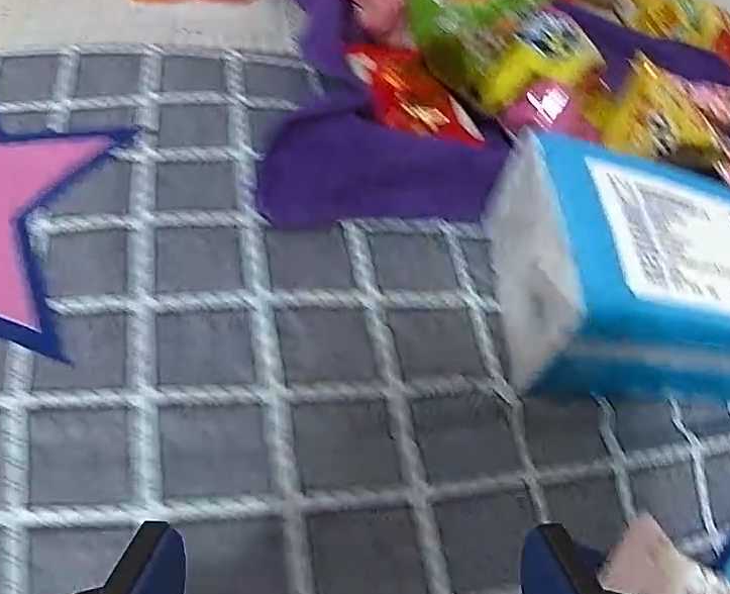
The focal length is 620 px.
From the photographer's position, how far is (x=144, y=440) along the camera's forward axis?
7.10 inches

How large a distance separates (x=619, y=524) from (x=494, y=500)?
0.175ft

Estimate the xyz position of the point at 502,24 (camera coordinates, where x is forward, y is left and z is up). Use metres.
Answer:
(0.270, -0.065, 0.130)

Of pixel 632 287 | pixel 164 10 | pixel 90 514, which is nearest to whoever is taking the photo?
pixel 90 514

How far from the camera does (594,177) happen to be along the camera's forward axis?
22.4 centimetres

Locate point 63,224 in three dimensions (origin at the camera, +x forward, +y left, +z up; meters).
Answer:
(0.223, 0.118, 0.031)

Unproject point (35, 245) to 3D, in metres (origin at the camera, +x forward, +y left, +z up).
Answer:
(0.215, 0.126, 0.023)

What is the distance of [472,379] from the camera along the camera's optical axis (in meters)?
0.225

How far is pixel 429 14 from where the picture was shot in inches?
10.59

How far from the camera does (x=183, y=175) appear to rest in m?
0.252

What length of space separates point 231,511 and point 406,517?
55 mm

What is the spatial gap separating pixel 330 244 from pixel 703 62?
37.8 cm

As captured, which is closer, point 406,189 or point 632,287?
point 632,287

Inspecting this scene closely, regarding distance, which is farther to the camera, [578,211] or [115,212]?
[115,212]

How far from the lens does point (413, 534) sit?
18.4cm

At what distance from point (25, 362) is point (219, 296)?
73 mm

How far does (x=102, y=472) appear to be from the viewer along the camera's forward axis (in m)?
0.171

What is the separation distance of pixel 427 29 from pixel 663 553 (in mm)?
238

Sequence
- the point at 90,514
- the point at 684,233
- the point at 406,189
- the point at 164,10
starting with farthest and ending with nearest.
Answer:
the point at 164,10 > the point at 406,189 > the point at 684,233 > the point at 90,514

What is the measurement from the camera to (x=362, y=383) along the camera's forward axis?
0.213 meters

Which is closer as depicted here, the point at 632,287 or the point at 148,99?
the point at 632,287

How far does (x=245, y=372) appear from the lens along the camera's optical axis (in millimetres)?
205

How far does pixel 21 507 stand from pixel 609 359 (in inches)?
7.95
